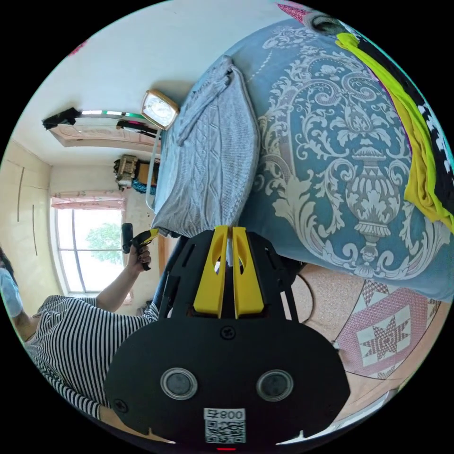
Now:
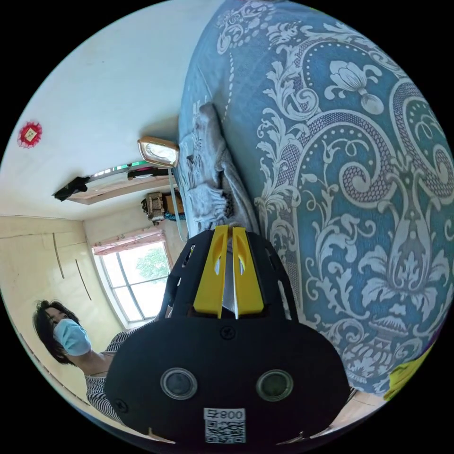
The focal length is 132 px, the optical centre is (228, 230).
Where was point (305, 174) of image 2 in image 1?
[297, 99]
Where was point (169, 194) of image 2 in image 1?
[145, 162]
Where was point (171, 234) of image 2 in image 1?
[133, 206]
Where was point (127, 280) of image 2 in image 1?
[75, 244]
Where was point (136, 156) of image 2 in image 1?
[135, 107]
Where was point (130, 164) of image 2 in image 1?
[124, 113]
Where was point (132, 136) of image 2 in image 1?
[144, 85]
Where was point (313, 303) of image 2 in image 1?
[303, 162]
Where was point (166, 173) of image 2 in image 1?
[154, 134]
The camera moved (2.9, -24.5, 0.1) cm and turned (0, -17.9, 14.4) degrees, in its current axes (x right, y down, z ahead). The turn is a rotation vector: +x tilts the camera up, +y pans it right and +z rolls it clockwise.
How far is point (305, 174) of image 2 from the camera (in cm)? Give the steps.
Match in image 1: (297, 99)
Lens distortion: too large to triangulate
Estimated depth ≈ 12.8 cm
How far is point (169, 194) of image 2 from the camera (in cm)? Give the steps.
Match in image 1: (145, 162)
Lens distortion: too large to triangulate
Estimated depth ≈ 298.2 cm
